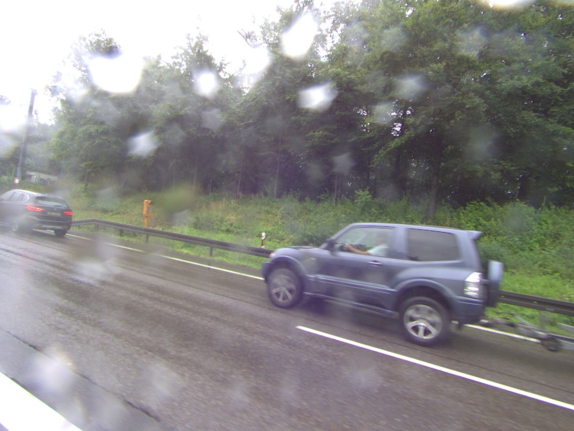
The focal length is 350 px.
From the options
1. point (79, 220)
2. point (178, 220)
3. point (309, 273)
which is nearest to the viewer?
point (309, 273)

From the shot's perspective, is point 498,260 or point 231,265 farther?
point 231,265

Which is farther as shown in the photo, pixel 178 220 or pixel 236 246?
pixel 178 220

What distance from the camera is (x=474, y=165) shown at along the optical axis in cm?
1562

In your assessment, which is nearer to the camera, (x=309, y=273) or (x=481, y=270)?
(x=481, y=270)

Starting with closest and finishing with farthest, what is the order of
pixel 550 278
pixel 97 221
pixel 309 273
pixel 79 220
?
pixel 309 273 < pixel 550 278 < pixel 79 220 < pixel 97 221

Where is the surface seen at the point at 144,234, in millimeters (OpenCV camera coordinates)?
(-6743, 869, 16456)

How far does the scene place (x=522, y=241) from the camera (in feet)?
42.7

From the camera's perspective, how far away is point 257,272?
40.3ft

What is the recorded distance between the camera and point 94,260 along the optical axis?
9.23 m

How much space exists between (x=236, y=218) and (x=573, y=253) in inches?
534

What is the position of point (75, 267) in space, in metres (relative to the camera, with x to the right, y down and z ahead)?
(-4.85, 1.15, 7.90)

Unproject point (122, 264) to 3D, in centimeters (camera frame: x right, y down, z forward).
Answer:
(-434, 124, 912)

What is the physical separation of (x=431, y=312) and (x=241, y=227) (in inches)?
492

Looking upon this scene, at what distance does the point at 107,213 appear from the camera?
74.0 ft

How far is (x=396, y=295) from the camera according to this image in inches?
230

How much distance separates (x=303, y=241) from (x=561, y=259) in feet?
29.9

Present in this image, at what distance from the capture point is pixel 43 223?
12323mm

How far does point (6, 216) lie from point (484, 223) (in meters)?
18.7

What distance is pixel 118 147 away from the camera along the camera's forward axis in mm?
27599

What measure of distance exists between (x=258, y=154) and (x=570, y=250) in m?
17.8

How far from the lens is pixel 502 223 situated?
14517 millimetres

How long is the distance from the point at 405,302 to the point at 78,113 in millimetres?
30447
